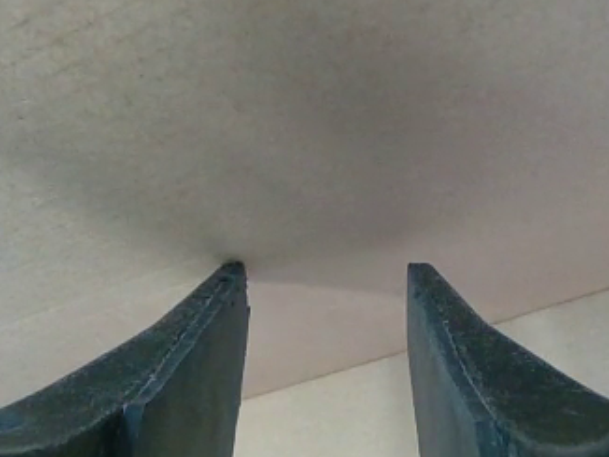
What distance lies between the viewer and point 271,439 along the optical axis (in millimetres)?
303

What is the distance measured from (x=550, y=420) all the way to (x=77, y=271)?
0.317 feet

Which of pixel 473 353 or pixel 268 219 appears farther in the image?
pixel 268 219

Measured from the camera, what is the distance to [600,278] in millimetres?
226

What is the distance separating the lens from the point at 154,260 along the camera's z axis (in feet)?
0.468

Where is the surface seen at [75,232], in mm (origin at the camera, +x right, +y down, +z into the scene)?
(-38, 0, 125)

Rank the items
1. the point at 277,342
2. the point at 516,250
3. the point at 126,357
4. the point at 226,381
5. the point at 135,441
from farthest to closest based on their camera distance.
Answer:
1. the point at 277,342
2. the point at 516,250
3. the point at 226,381
4. the point at 126,357
5. the point at 135,441

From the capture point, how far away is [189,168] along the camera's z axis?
0.112 meters

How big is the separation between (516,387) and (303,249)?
0.076m

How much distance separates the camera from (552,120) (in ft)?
0.391

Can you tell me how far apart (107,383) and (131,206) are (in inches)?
1.50

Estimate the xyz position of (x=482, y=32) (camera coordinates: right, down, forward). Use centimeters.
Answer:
(2.3, -2.5, 9.1)

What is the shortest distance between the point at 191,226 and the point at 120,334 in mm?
63

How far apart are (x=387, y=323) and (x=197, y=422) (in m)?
0.134

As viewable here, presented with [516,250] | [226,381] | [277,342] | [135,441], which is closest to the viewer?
[135,441]

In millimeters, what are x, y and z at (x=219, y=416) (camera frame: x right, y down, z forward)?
(-13, 30, 118)

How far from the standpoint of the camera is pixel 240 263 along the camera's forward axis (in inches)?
5.65

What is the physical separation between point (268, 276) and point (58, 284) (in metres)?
0.044

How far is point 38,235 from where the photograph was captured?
124mm

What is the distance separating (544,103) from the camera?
0.113 m

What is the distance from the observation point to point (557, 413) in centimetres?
7.3

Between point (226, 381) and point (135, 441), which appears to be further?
point (226, 381)

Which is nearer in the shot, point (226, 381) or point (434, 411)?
point (434, 411)
